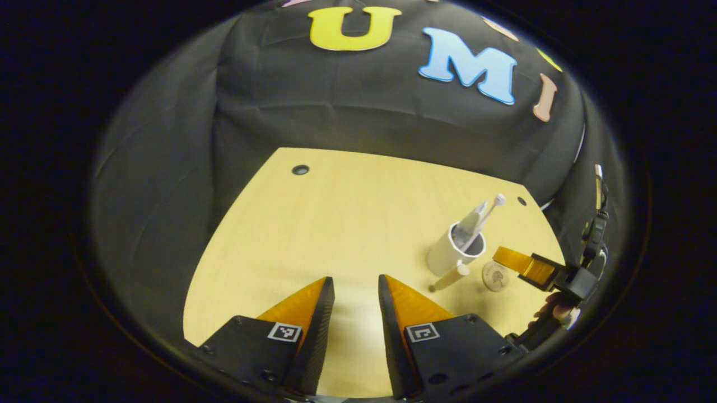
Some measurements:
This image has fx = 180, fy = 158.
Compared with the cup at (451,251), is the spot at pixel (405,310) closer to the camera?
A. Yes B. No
A
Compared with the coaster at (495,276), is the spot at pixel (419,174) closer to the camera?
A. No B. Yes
A
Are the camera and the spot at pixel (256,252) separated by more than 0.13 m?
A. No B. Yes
B
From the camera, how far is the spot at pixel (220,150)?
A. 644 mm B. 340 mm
A
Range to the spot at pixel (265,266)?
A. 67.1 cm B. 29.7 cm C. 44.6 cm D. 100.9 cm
B
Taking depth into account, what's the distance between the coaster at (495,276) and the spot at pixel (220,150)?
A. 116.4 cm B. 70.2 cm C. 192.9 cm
A
